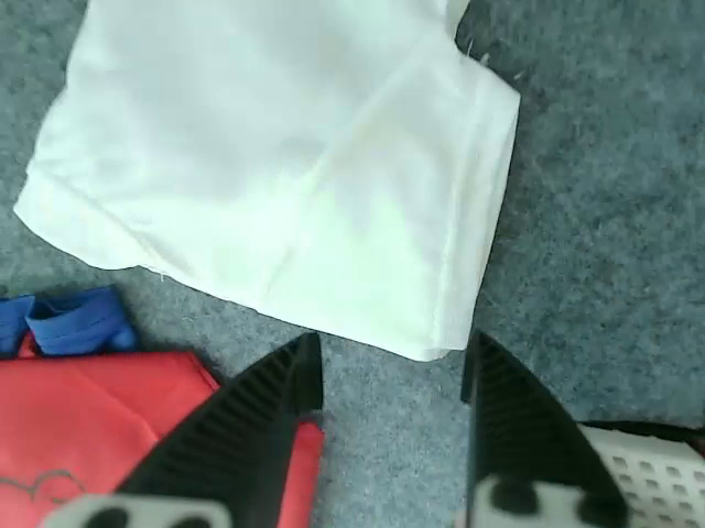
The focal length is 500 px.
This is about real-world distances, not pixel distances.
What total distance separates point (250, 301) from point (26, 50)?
0.161 m

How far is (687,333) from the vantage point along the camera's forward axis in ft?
0.713

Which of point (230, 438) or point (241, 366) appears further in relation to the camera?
point (241, 366)

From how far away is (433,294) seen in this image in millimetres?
217

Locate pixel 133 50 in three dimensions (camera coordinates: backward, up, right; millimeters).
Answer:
(-203, 87, -88)

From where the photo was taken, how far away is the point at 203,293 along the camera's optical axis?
0.821 ft

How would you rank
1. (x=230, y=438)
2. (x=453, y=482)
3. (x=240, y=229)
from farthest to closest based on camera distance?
1. (x=453, y=482)
2. (x=240, y=229)
3. (x=230, y=438)

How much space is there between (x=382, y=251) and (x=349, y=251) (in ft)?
0.047

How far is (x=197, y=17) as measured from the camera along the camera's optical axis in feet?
0.665

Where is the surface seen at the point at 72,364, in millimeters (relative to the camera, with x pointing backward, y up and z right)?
(-243, -49, -135)

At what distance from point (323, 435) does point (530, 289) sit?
4.75 inches

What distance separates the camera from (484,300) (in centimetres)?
22.9

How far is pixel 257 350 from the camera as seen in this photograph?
253 millimetres

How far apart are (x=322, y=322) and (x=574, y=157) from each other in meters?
0.130

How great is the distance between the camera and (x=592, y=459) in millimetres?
81

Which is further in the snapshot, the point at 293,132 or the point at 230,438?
the point at 293,132

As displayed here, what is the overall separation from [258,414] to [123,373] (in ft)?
0.567

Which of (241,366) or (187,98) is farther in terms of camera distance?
(241,366)

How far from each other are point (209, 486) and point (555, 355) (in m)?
0.188

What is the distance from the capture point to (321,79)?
0.668 ft

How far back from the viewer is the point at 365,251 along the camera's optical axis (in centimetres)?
21.5

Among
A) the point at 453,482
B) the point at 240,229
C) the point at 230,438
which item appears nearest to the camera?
the point at 230,438

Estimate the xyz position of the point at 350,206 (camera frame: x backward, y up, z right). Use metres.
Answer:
(-0.211, 0.025, 0.000)
